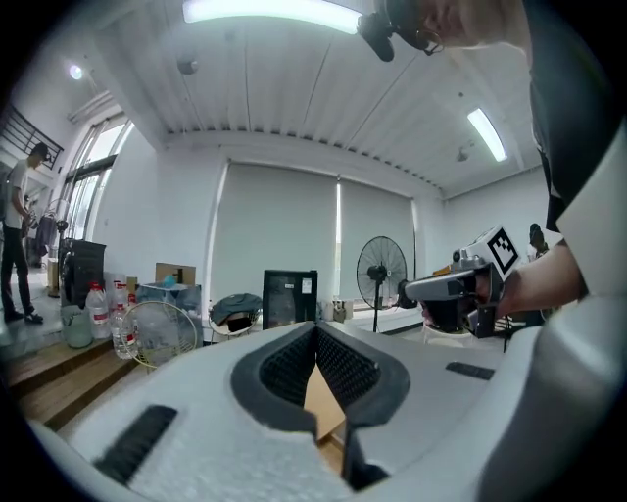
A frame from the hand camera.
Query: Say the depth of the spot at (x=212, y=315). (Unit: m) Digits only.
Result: 1.27
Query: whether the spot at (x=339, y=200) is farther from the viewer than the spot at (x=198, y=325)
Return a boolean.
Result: true
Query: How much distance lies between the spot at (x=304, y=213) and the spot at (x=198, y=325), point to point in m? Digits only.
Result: 2.00
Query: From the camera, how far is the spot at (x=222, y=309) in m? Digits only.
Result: 1.33
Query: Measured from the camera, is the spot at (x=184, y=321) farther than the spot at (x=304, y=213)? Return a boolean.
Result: false
